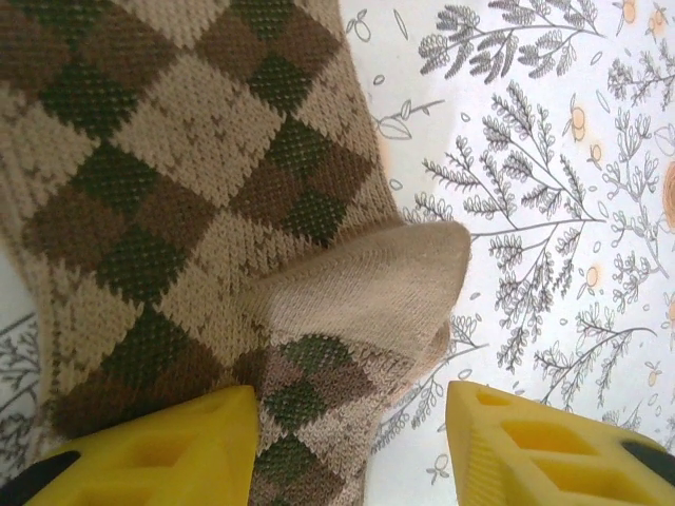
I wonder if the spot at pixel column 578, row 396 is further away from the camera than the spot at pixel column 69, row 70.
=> Yes.
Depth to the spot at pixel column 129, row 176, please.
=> 7.6 centimeters.
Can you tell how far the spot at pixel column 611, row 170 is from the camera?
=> 18.7 centimeters.
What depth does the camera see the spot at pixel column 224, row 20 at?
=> 8.4 centimeters.
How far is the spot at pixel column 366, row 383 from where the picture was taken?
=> 10.0 centimeters.
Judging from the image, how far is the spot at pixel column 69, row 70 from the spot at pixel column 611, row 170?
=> 20.7 centimeters.
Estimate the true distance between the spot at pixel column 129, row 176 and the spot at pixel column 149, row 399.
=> 4.3 centimeters.
